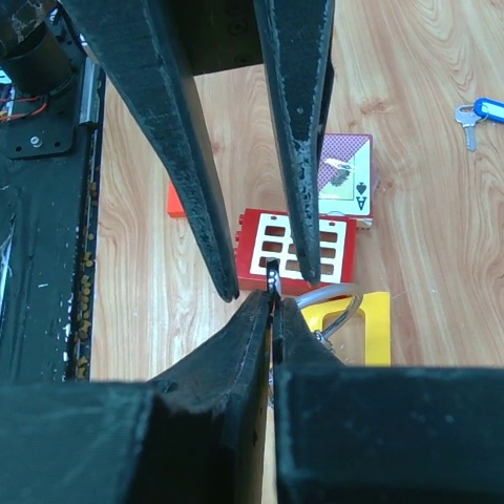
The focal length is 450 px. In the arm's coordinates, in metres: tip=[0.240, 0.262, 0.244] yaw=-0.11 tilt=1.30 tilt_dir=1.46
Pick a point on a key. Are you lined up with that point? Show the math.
Key: at (464, 116)
Spot straight below the gripper: (289, 390)
Offset right in the picture ~ 0.177 m
Offset up in the picture ~ 0.261 m
Picture right, in the arm's axes = (cos(yaw), sin(yaw)) = (cos(-0.11), sin(-0.11)) = (0.994, -0.110)
Picture up, in the arm's axes = (-sin(yaw), cos(yaw)) = (0.110, 0.994)
Move = offset right * picture right + offset up * picture up = 0.177 * (0.994, -0.110) + 0.261 * (0.110, 0.994) = (0.205, 0.240) m
New position = tip + move = (0.240, 0.262) + (0.205, 0.240) = (0.445, 0.502) m
Distance to move = sqrt(0.205**2 + 0.240**2) = 0.316 m
Lined up (within 0.02 m)? 0.316 >= 0.02, so no
